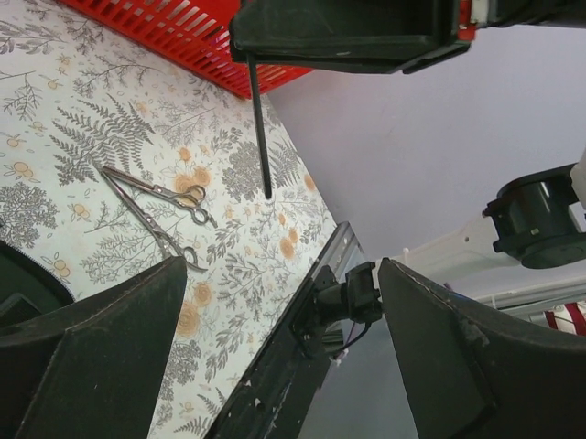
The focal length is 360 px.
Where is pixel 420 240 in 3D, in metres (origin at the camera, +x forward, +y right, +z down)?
(0.835, 0.314, 0.040)

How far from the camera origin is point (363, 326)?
2.518 feet

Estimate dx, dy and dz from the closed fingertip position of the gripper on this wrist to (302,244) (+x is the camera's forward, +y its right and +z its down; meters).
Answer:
(0.535, 0.033, 0.023)

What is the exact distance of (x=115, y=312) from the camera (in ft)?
0.29

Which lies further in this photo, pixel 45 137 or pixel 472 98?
pixel 472 98

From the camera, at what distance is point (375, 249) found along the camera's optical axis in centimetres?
89.0

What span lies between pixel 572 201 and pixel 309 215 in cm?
45.2

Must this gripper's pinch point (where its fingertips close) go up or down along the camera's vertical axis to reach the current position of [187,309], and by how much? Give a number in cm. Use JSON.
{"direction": "down", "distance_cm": 8.3}

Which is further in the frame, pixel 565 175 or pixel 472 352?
pixel 565 175

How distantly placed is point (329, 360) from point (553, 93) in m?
0.62

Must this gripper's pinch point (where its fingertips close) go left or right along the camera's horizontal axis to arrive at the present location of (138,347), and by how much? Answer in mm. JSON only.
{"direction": "left", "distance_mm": 41}

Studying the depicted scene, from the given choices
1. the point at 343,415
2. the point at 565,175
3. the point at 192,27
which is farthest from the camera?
the point at 343,415

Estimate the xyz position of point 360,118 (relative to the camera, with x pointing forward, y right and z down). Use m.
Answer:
(0.759, 0.158, -0.221)

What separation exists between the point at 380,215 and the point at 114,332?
80.1 centimetres

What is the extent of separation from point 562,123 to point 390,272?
716mm

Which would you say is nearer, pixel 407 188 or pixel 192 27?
pixel 192 27

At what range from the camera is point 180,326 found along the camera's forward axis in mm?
403

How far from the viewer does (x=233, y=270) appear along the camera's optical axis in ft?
1.66

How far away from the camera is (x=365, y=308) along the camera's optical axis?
0.55 metres

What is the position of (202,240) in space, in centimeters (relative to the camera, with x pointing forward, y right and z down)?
(47.7, -11.0, 2.4)

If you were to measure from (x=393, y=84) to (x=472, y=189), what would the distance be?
0.28 meters

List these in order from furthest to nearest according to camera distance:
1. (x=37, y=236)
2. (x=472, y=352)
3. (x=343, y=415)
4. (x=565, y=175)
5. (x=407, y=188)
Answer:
(x=407, y=188), (x=343, y=415), (x=565, y=175), (x=37, y=236), (x=472, y=352)

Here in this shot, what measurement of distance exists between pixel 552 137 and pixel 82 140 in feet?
2.52

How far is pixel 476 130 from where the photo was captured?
0.70 m

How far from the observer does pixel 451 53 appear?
151 millimetres

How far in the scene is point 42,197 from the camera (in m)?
0.33

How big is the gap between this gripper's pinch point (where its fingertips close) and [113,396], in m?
0.08
